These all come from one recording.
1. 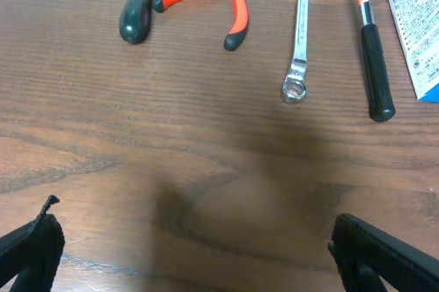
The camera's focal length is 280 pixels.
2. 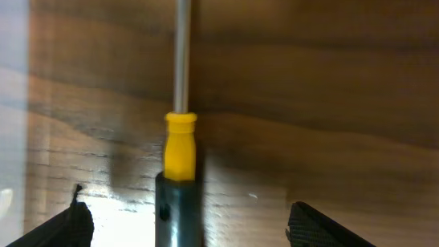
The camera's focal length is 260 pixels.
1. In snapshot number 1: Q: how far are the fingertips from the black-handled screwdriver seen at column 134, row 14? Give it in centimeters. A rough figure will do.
19 cm
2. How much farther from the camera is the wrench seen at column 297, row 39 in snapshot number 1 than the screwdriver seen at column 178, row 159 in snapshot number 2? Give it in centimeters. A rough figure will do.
15 cm
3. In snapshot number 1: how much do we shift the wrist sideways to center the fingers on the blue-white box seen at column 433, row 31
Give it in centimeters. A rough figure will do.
right: 18 cm
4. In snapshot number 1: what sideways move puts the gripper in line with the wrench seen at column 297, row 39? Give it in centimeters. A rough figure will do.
right: 9 cm
